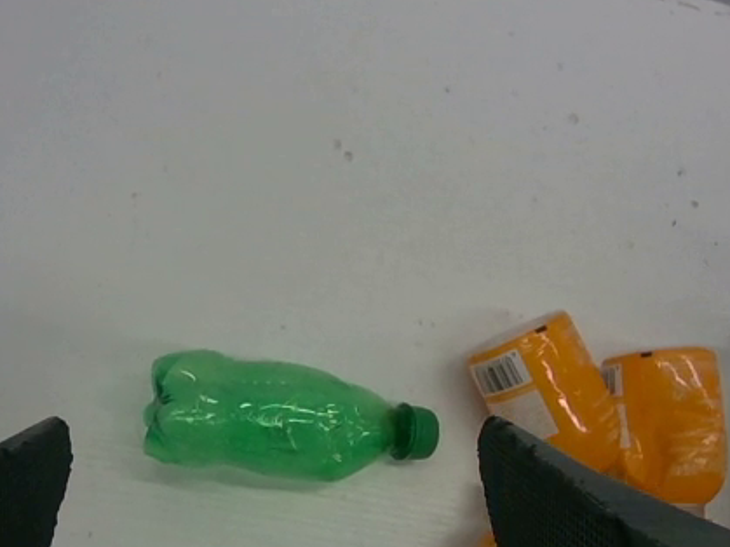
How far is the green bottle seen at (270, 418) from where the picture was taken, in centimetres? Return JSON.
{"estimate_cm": 34.5}
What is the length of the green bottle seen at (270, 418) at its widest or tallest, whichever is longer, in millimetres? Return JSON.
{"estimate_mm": 157}
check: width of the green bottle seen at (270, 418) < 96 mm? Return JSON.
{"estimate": true}
